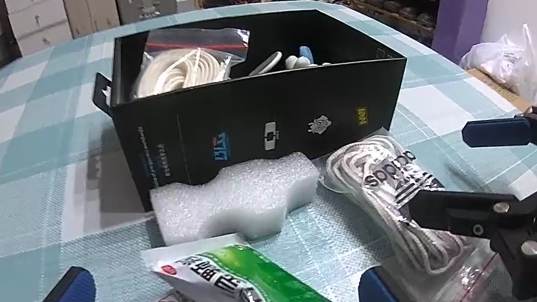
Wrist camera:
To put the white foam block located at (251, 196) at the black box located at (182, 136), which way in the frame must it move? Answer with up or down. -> up
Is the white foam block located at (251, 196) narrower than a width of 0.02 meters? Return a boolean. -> false
